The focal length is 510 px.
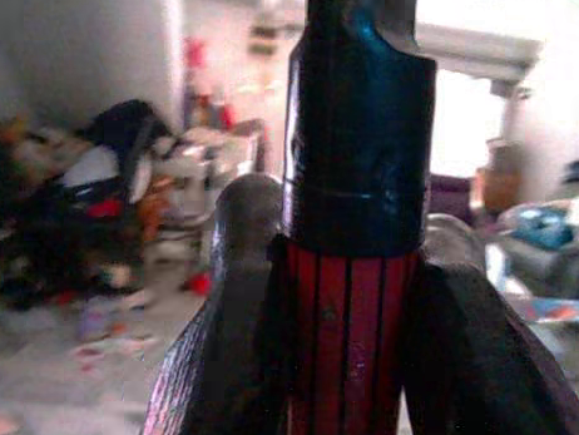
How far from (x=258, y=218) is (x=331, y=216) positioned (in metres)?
0.021

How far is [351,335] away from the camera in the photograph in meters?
0.077

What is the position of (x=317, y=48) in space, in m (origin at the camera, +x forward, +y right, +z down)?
(0.067, 0.004, -0.022)

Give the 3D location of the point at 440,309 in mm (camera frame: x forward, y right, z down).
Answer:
(73, 22, 13)

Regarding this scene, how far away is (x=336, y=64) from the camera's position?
0.066m

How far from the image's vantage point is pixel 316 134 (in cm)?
7.0

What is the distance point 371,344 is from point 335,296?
0.033ft

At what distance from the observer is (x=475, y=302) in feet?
0.234

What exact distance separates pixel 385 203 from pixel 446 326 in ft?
0.062

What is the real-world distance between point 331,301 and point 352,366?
0.47 inches

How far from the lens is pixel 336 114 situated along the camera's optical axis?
2.65 inches

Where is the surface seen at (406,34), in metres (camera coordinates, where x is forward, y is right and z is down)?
(0.068, 0.016, -0.025)

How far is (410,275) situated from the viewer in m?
0.078

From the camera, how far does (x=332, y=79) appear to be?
0.066m

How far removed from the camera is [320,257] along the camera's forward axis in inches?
2.92

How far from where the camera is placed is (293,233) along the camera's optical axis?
0.077m
